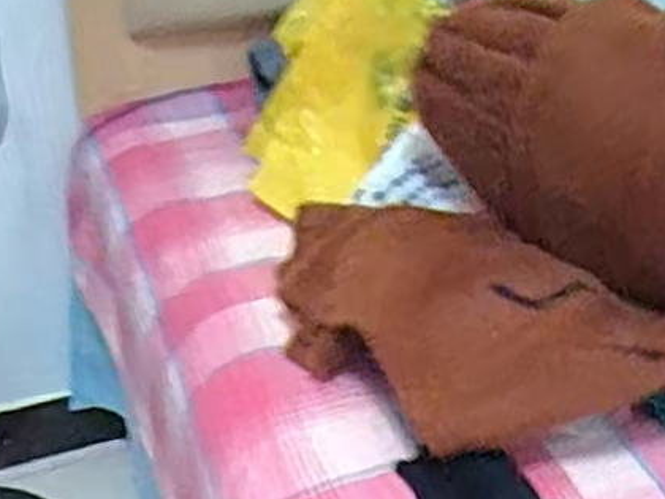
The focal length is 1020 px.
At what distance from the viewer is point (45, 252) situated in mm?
1150

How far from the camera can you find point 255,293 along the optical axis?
80.8 centimetres

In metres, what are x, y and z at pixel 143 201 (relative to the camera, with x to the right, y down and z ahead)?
(-0.188, -0.047, 1.013)

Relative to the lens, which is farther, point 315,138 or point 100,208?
point 100,208

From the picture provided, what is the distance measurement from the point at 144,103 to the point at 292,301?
0.403 metres

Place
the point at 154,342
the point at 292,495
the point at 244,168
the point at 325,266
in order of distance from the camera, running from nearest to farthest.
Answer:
the point at 292,495 → the point at 325,266 → the point at 154,342 → the point at 244,168

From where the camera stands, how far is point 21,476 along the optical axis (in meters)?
1.297

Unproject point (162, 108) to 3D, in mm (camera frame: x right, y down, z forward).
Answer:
(-186, -154, 1115)

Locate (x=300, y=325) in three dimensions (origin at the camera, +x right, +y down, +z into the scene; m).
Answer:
(-0.025, 0.057, 0.772)

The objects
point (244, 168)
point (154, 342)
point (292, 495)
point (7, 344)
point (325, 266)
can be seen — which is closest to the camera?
point (292, 495)

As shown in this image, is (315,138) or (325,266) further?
(315,138)

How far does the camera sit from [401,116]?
912 mm

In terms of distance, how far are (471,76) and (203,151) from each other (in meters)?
0.386

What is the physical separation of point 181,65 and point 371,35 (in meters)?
0.319

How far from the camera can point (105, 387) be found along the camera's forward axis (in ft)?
4.225

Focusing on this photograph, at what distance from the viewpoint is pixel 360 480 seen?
664 mm

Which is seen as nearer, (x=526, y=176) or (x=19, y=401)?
(x=526, y=176)

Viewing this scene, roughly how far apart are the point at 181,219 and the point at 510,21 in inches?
15.45

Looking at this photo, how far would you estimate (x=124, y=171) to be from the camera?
3.527 ft

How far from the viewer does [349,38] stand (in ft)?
3.015

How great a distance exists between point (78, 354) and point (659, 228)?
0.768 meters

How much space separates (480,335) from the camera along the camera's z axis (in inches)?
26.96

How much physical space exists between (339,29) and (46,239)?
0.441 metres
